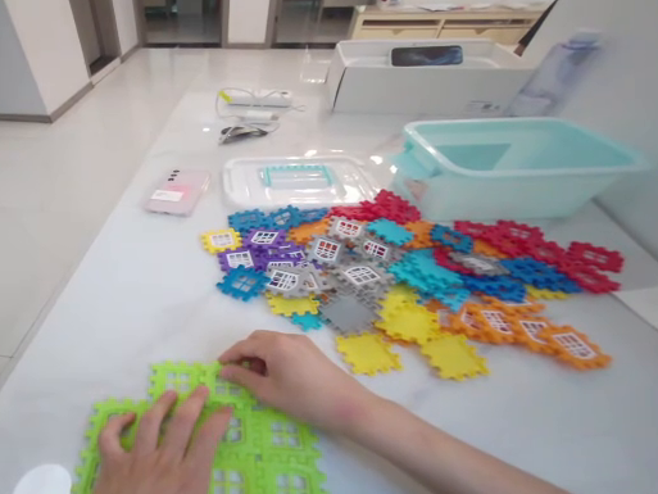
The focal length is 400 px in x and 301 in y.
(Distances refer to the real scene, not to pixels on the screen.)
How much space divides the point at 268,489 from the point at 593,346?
0.364 meters

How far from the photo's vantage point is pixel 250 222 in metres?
0.558

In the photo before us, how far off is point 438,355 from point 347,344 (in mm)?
82

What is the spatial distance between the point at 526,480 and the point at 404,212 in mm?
404

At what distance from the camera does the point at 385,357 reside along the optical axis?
44.2 cm

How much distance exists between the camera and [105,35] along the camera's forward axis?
2.819 m

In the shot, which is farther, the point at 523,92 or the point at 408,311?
the point at 523,92

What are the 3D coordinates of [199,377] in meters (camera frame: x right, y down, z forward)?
(-0.121, 0.165, 0.369)

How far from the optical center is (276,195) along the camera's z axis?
62.3cm

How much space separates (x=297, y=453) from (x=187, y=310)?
19.6 centimetres

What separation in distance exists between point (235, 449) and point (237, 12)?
4.180 meters

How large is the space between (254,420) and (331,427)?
0.080 meters

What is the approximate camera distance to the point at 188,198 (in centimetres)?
58.5

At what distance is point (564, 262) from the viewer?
620mm

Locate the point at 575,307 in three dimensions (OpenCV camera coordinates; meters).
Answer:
(0.245, 0.082, 0.556)

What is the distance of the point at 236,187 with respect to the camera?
0.627m

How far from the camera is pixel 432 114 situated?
3.098 feet

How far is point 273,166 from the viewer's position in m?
0.681

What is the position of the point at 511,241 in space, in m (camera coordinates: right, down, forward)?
(0.214, -0.012, 0.623)
